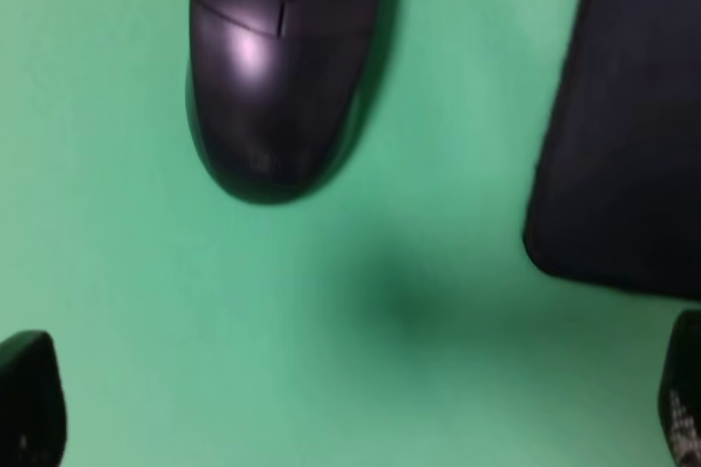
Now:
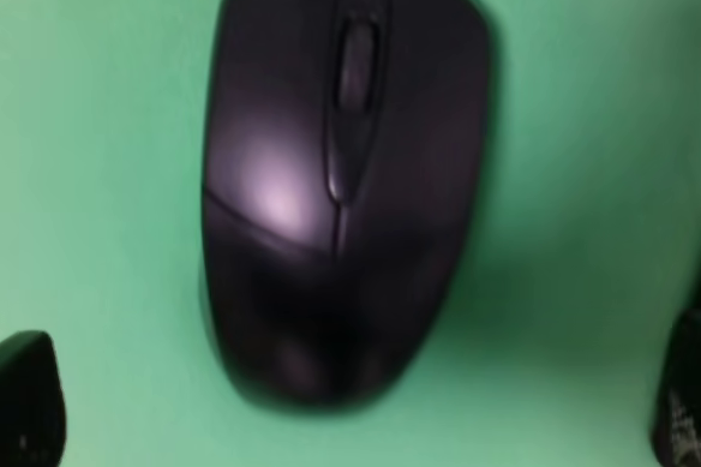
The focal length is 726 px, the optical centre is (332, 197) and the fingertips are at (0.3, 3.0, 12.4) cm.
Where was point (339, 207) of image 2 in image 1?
[283, 3]
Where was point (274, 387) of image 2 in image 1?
[239, 155]
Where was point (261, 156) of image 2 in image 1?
out of view
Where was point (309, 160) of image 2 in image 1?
out of view
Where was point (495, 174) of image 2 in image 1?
[399, 28]
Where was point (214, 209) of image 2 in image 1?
[198, 9]
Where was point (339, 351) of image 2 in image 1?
[284, 118]
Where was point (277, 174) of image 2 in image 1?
out of view
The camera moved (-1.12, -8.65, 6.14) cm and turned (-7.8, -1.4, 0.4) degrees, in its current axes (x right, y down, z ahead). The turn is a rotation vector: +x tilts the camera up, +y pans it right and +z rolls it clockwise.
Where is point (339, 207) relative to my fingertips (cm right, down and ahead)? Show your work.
In image 1: (283, 3)
Lens distortion: small
Without the rotation = (283, 3) rotated by (7.8, 1.4, -0.4) degrees = (297, -107)
Shift in y = -107 - 207 = -314 px
Pixels from centre = -107 - 197 = -304 px
Depth = (focal length * move down - pixels from centre * move ahead) / shift = (726 * (-8.65) - (-304) * 6.14) / (-314) = (-6279.9 - (-1866.56)) / (-314) = -4413.34 / (-314) = 14.1 cm
Right of the camera = (x - centre x) * depth / focal length = (339 - 332) * 14.1 / 726 = 0.1 cm
Down from the camera = (y - centre y) * depth / focal length = (207 - 197) * 14.1 / 726 = 0.2 cm
From the fingertips = (right, down, depth) - fingertips = (0.1, 0.2, 14.1) - (0.3, 3.0, 12.4) = (-0.2, -2.8, 1.7) cm
Between the fingers? no
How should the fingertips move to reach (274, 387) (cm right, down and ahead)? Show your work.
In image 1: (239, 155)
Lens distortion: small
Without the rotation = (239, 155) rotated by (7.8, 1.4, -0.4) degrees = (255, 55)
Shift in y = 55 - 387 = -332 px
Pixels from centre = 55 - 197 = -142 px
Depth = (focal length * move down - pixels from centre * move ahead) / shift = (726 * (-8.65) - (-142) * 6.14) / (-332) = (-6279.9 - (-871.88)) / (-332) = -5408.02 / (-332) = 16.3 cm
Right of the camera = (x - centre x) * depth / focal length = (274 - 332) * 16.3 / 726 = -1.3 cm
Down from the camera = (y - centre y) * depth / focal length = (387 - 197) * 16.3 / 726 = 4.3 cm
From the fingertips = (right, down, depth) - fingertips = (-1.3, 4.3, 16.3) - (0.3, 3.0, 12.4) = (-1.6, 1.3, 3.9) cm
Between the fingers? no
